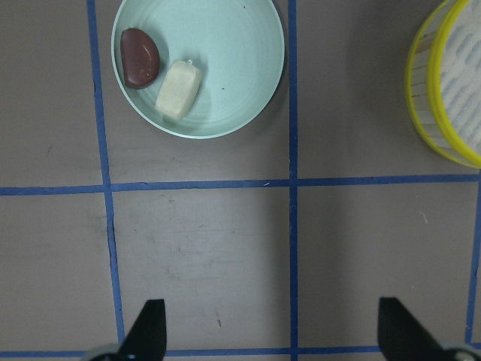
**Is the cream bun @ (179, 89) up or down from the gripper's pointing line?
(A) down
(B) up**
(B)

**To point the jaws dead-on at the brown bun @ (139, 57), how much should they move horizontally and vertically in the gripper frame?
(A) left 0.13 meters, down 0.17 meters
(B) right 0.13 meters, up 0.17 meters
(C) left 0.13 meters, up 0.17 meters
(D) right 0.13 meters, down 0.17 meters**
(C)

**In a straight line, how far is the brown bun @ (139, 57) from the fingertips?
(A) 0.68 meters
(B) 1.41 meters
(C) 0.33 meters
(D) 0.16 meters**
(C)

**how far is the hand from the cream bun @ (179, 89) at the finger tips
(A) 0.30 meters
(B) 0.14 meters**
(A)

